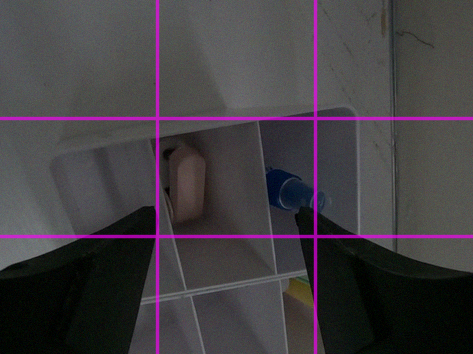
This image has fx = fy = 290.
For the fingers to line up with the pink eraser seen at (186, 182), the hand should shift 3.3 cm to the left.
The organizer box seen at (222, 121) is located 4.7 cm from the end effector's fingertips.
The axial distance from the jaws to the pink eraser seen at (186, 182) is 5.4 cm.
